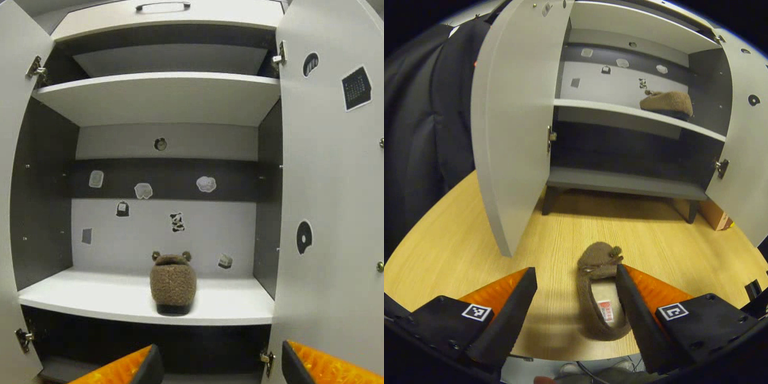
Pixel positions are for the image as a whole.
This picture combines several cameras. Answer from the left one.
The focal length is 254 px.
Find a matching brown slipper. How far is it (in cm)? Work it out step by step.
Pixel: (173, 285)
Endpoints: (149, 284), (196, 282)
Size in the image = sqrt((196 - 149)^2 + (284 - 282)^2) = 47 px
True size: about 7.7 cm
Depth = focal length * true size / size in the image = 254 * 7.7 / 47 = 41.6 cm
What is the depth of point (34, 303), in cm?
37.2
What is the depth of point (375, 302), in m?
0.17
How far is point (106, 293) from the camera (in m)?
0.47
